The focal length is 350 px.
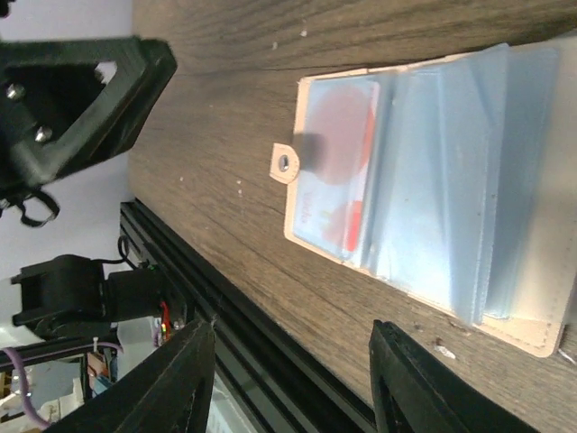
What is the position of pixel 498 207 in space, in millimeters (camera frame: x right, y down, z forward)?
(80, -4, 132)

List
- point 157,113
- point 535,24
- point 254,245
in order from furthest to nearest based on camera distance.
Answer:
point 157,113 > point 254,245 > point 535,24

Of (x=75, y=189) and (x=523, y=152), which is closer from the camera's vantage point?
(x=523, y=152)

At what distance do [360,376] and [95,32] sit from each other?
0.72 m

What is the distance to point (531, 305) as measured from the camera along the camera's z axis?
12.4 cm

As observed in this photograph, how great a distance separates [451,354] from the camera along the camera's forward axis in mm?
151

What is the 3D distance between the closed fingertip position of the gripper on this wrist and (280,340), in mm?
173

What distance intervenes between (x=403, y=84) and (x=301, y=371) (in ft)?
0.62

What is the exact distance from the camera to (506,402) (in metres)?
0.13

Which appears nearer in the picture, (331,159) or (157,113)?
(331,159)

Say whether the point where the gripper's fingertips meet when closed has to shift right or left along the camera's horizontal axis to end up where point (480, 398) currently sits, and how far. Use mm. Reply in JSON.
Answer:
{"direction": "right", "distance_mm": 30}

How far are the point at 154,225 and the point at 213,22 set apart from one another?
0.29 m

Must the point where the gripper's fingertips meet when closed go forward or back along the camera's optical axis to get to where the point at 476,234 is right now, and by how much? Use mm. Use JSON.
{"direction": "forward", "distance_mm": 40}

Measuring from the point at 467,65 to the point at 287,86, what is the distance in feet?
0.42

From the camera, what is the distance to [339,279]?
20.6 centimetres

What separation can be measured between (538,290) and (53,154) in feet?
0.71

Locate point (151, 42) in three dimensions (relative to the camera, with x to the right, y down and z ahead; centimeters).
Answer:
(-6.7, -8.5, 17.1)

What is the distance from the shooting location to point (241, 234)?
0.30m

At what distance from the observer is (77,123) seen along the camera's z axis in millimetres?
167

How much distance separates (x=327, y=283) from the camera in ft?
0.70

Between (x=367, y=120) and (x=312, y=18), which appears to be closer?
(x=367, y=120)

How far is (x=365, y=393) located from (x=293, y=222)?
0.15 metres

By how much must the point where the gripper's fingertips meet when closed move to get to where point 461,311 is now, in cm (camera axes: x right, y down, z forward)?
(6.7, 0.3, 4.3)

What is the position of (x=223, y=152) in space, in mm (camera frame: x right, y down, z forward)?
(-58, -59, 321)

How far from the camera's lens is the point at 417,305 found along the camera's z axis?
16.4 centimetres

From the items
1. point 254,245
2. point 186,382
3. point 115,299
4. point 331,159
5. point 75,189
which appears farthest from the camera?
point 75,189

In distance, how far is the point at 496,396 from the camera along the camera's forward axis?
0.450 ft
